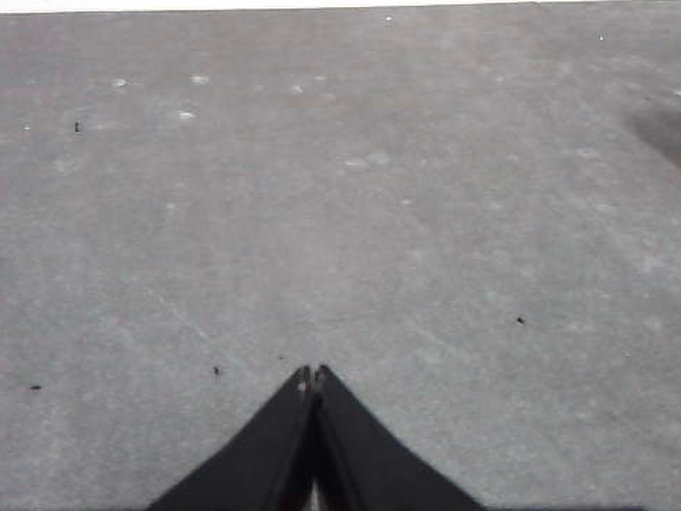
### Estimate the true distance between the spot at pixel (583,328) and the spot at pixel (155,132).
31 centimeters

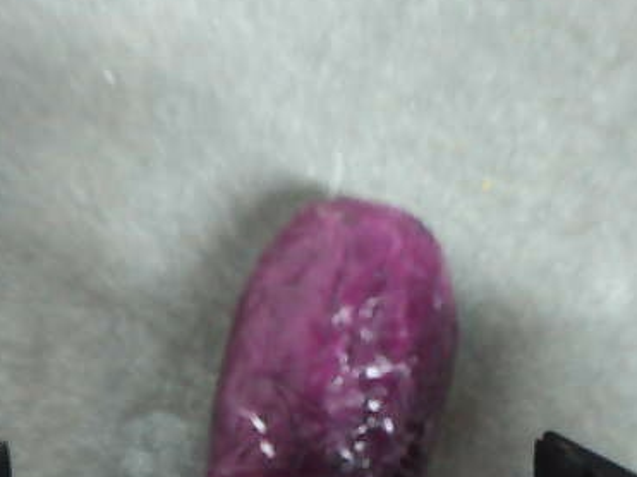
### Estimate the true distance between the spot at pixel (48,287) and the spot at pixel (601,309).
12 centimeters

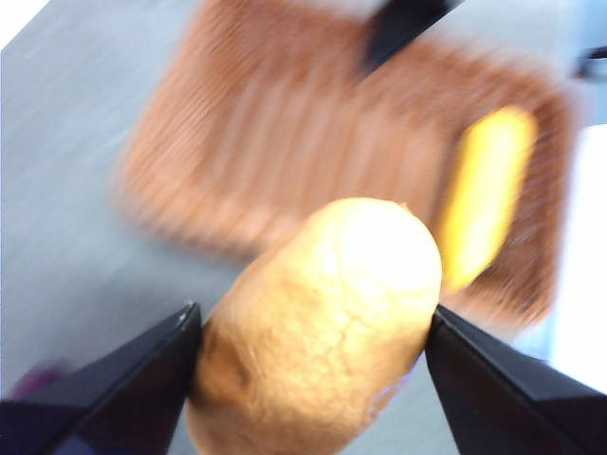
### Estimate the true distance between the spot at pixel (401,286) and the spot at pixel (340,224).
2 centimeters

